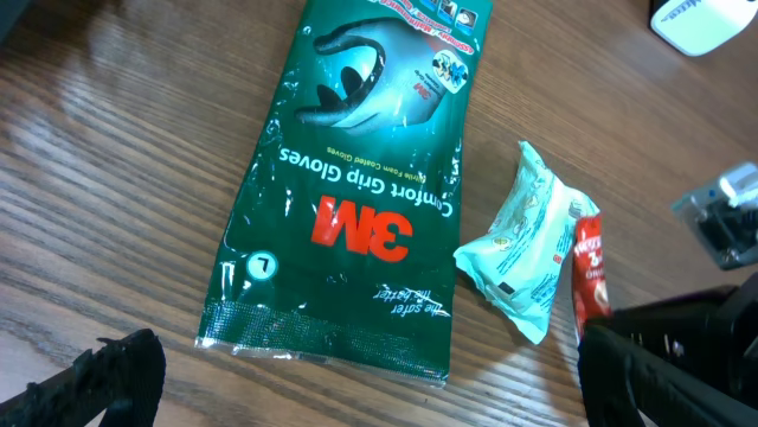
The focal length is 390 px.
From the wrist camera, does the green glove pack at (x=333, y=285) show up left or right of the gripper? Left.
Does reaching the pale green packet mean moving the hand left or right? Right.
Along the line the hand is pointing, how far ahead of the fingertips does the pale green packet lie? Roughly 135 millimeters.
Determine if the end effector, advanced 40 millimeters along its pointing direction, would still be short of the green glove pack. Yes.
